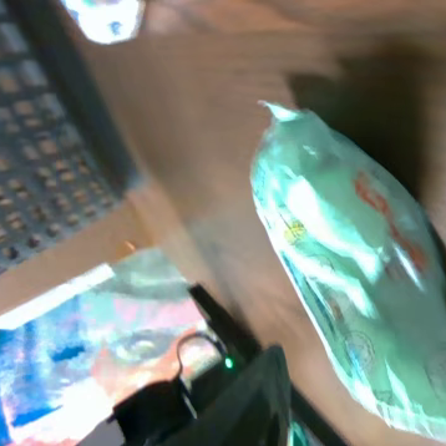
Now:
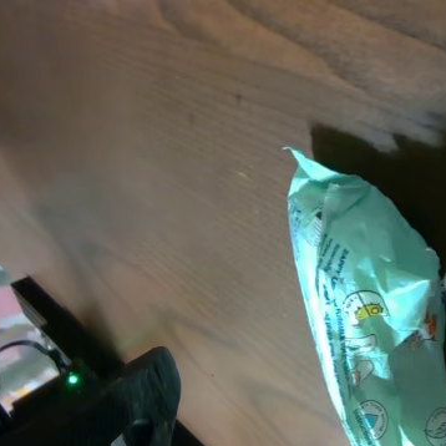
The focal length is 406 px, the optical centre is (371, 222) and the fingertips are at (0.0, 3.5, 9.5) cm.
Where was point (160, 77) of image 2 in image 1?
[200, 78]
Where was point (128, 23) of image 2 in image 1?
[173, 38]
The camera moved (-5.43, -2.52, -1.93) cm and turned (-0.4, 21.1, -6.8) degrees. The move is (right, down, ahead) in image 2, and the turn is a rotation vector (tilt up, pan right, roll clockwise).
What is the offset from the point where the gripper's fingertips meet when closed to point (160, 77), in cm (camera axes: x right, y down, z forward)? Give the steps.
Match in image 1: (200, 78)
Lens distortion: small
Without the rotation = (200, 78) rotated by (0.4, -21.1, 6.8) degrees = (6, 1)
Disparity in x = 6 − 160 = -154 px
Pixels from centre = 6 − 371 = -365 px
Depth = (focal length × move right − pixels from centre × move ahead) / disparity = (406 × (-5.43) − (-365) × (-1.93)) / (-154) = (-2204.58 − 704.45) / (-154) = -2909.03 / (-154) = 18.9 cm
Right of the camera ≈ -10.0 cm
Down from the camera ≈ -6.8 cm
From the fingertips = (right, down, depth) − fingertips = (-10.0, -6.8, 18.9) − (0.0, 3.5, 9.5) = (-10.0, -10.3, 9.4) cm
Between the fingers? no
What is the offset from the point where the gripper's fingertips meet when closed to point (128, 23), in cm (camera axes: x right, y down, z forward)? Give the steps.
Match in image 1: (173, 38)
Lens distortion: small
Without the rotation = (173, 38) rotated by (0.4, -21.1, 6.8) degrees = (-31, -62)
Disparity in x = -31 − 128 = -159 px
Pixels from centre = -31 − 371 = -402 px
Depth = (focal length × move right − pixels from centre × move ahead) / disparity = (406 × (-5.43) − (-402) × (-1.93)) / (-159) = (-2204.58 − 775.86) / (-159) = -2980.44 / (-159) = 18.7 cm
Right of the camera ≈ -11.3 cm
Down from the camera ≈ -9.3 cm
From the fingertips = (right, down, depth) − fingertips = (-11.3, -9.3, 18.7) − (0.0, 3.5, 9.5) = (-11.3, -12.8, 9.2) cm
Between the fingers? no
